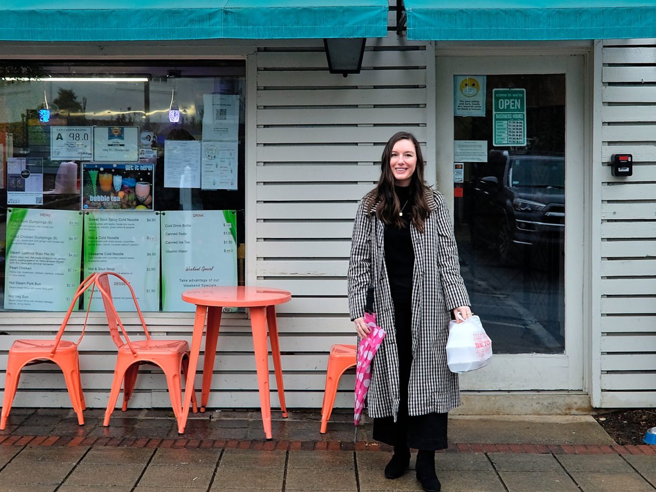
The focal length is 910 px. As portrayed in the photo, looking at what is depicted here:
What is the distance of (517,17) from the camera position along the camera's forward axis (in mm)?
5523

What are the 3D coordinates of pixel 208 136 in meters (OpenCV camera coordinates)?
(-0.91, -0.83, 6.83)

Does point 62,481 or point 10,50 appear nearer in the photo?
point 62,481

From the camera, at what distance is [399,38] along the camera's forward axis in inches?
256

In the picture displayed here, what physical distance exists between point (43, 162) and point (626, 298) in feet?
14.6

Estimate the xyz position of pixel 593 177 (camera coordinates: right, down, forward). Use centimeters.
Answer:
(191, -50, 652)

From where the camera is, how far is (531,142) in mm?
6766

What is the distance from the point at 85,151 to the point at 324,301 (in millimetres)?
2162

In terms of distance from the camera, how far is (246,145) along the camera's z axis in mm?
6681

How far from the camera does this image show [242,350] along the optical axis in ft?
21.9

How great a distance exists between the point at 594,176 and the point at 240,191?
8.52 feet

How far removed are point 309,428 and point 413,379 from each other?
1.49m

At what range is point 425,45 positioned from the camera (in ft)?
21.3

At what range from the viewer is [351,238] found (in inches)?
241

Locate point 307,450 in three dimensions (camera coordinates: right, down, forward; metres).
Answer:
(-0.13, 1.29, 5.80)

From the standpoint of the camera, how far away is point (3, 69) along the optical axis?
6821 mm

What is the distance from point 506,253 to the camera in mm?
6883

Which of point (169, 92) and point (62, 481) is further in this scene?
point (169, 92)

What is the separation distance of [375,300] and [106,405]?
8.67 feet

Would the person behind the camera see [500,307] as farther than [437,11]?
Yes

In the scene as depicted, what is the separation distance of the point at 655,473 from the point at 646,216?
192cm
